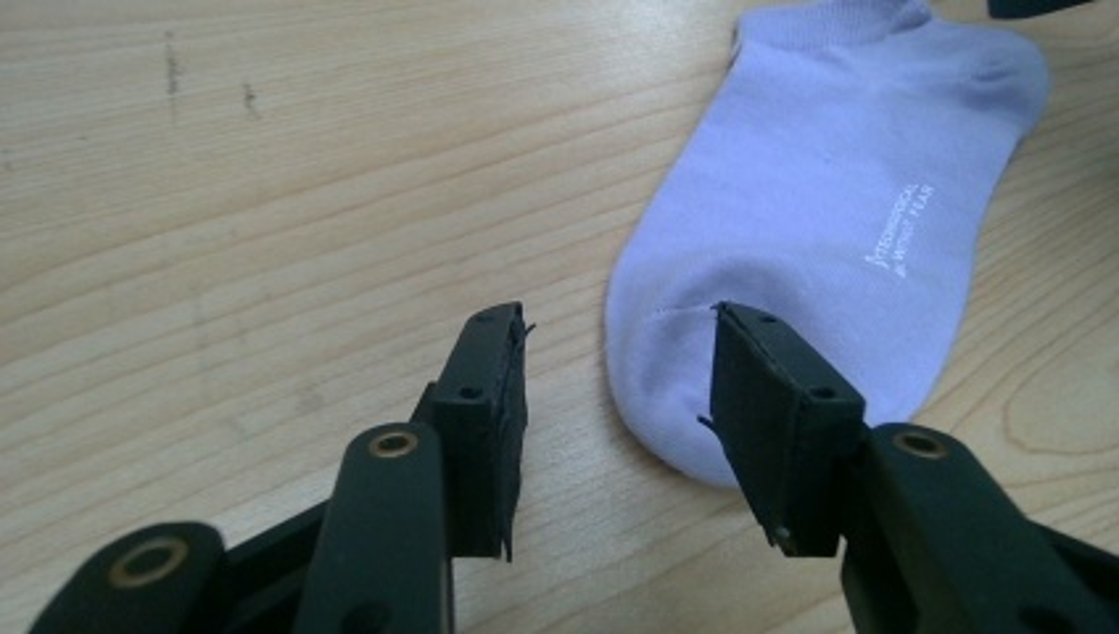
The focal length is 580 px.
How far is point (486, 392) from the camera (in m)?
0.074
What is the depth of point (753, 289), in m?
0.118
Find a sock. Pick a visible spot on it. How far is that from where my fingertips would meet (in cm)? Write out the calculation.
Where the fingertips would meet: pixel (608, 355), depth ≈ 11.4 cm
Sock: pixel (808, 223), depth ≈ 15.0 cm
Ahead = object depth - fingertip depth = 15.0 - 11.4 = 3.6 cm
Right of the fingertips ≈ 5.6 cm
Down from the fingertips ≈ -3.2 cm
Distance = √(ahead² + right² + down²) = √(3.6² + 5.6² + (-3.2)²) = 7.4 cm
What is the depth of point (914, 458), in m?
0.064
